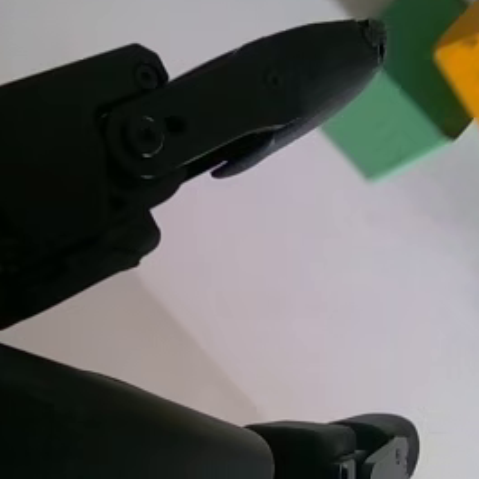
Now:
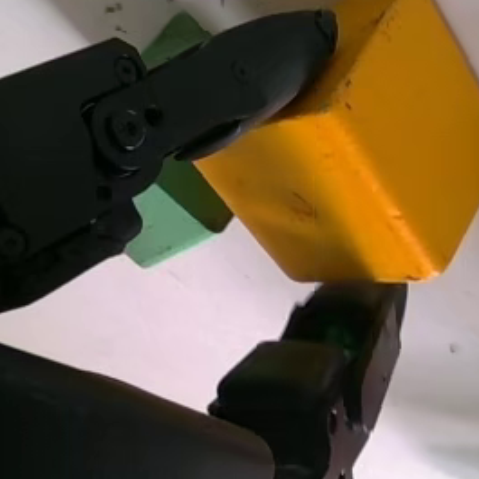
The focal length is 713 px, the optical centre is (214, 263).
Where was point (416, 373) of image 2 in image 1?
out of view
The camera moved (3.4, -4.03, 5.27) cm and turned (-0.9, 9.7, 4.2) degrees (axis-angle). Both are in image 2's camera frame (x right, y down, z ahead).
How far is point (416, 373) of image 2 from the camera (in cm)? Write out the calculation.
Match in image 1: out of view, so can't triangulate
Depth ≈ 29.3 cm
